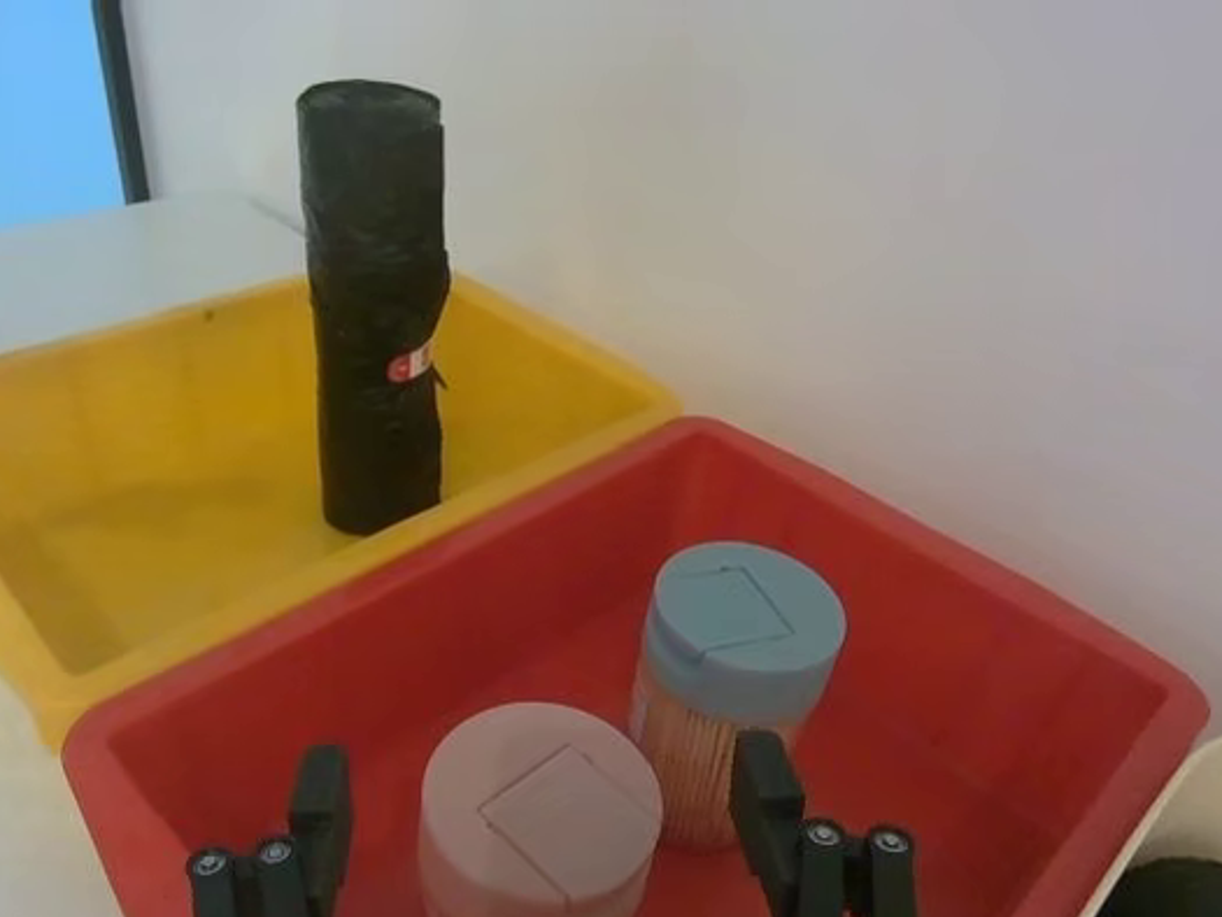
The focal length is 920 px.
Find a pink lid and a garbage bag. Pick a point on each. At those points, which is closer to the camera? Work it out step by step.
Pink lid: pixel (541, 815), depth ≈ 18.2 cm
Garbage bag: pixel (378, 301), depth ≈ 30.4 cm
Compare the depths: 18.2 < 30.4
Answer: pink lid
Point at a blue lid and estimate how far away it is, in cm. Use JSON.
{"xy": [750, 624], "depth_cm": 22.9}
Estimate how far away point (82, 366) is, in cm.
34.7
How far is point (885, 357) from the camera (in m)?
0.34
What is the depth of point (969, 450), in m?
0.33
